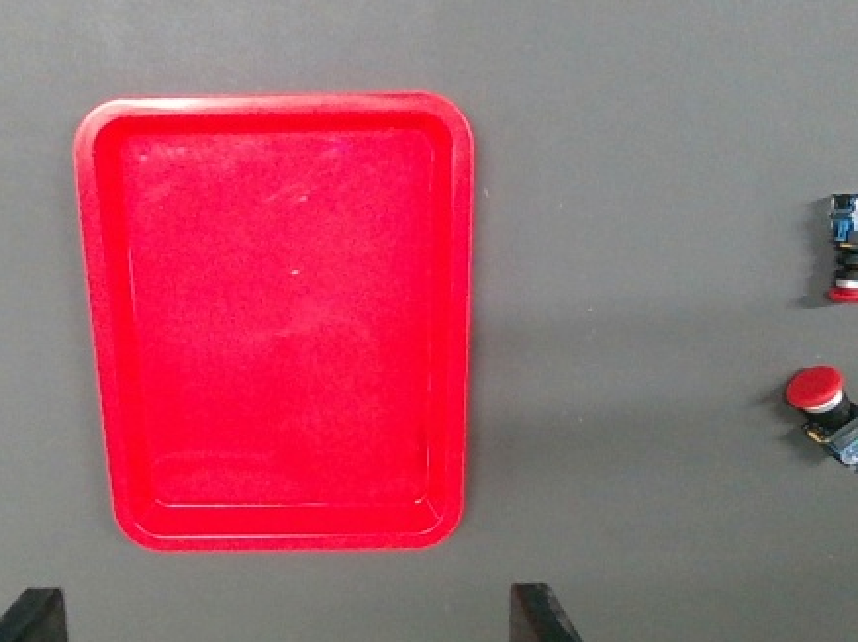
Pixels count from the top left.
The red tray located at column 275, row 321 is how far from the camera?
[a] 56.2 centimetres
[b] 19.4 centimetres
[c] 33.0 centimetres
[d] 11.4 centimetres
a
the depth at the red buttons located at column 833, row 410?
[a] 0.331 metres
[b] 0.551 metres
b
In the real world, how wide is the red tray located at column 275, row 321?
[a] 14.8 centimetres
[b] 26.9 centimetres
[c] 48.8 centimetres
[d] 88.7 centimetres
b
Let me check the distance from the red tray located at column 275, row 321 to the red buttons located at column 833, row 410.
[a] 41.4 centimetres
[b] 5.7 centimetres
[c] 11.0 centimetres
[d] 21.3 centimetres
a
